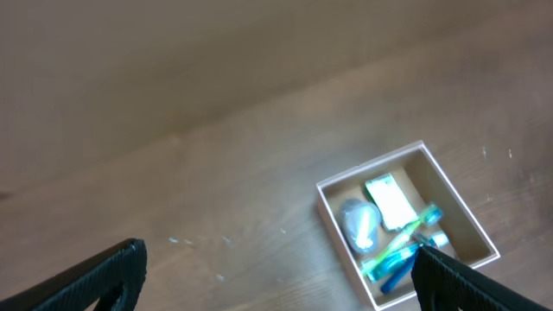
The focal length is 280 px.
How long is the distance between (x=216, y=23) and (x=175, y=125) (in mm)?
259

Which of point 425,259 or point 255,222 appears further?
point 255,222

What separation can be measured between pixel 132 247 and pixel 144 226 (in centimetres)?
52.6

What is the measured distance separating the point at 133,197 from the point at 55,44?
0.32 m

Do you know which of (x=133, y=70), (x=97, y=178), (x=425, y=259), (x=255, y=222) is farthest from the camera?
(x=97, y=178)

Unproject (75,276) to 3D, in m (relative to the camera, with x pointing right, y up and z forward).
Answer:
(-0.048, -0.028, 0.066)

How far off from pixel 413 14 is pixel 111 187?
28.53 inches

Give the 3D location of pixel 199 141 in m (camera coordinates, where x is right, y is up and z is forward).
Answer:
(-0.175, 0.034, 0.622)

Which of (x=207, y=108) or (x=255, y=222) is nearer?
(x=255, y=222)

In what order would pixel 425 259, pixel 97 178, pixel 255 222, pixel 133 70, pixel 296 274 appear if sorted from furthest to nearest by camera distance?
pixel 97 178 > pixel 255 222 > pixel 296 274 > pixel 133 70 > pixel 425 259

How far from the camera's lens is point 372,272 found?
0.47m

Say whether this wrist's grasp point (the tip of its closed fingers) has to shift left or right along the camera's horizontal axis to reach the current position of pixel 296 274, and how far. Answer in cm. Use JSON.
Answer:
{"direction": "right", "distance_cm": 3.4}

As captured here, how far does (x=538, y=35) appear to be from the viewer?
64.0cm

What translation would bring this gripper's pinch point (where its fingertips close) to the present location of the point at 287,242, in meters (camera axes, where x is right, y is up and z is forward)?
(0.018, -0.123, 0.418)

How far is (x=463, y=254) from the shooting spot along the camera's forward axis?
0.45 m

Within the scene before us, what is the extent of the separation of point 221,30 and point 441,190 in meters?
0.43

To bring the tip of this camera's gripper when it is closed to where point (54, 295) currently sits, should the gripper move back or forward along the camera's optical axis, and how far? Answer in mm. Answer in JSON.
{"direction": "back", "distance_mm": 37}

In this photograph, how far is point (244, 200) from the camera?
0.55 metres

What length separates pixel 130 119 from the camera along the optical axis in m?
0.54

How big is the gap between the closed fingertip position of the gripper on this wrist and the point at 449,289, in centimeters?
5.2

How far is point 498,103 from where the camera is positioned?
58.2 centimetres

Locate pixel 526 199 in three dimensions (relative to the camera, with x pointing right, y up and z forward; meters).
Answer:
(0.447, -0.077, 0.499)

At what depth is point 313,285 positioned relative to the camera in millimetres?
479

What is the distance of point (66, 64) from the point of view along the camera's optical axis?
39.4 cm

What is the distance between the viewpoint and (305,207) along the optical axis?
1.757 ft

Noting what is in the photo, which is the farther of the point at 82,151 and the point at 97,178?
the point at 97,178

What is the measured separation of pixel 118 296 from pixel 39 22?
0.41 metres
